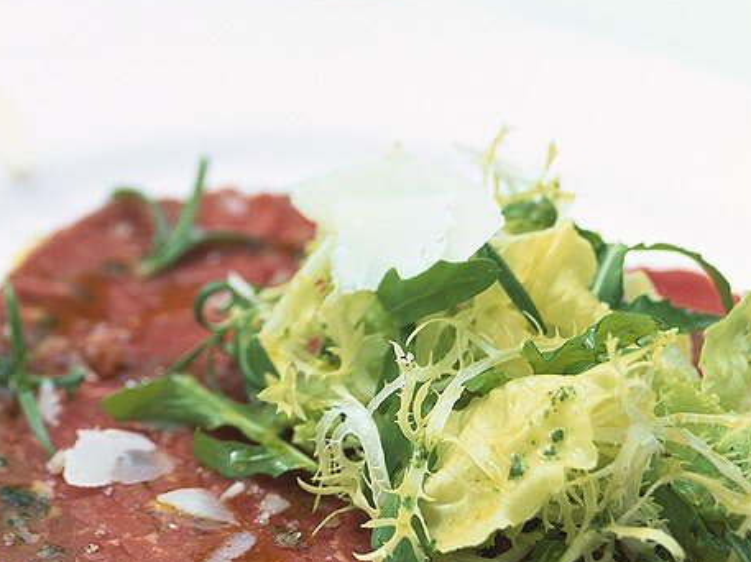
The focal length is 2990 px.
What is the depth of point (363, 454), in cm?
57.3
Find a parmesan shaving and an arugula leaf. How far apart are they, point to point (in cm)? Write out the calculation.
Parmesan shaving: at (398, 216), depth ~ 58.2 cm
Arugula leaf: at (214, 418), depth ~ 59.9 cm
Gap in the image plane ~ 5.4 cm
Depth gap = 59.9 - 58.2 = 1.7 cm
Total distance = sqrt(gap in the image plane**2 + depth gap**2) = sqrt(5.4**2 + 1.7**2) = 5.7 cm
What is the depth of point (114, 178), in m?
0.72
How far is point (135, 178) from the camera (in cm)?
71.8
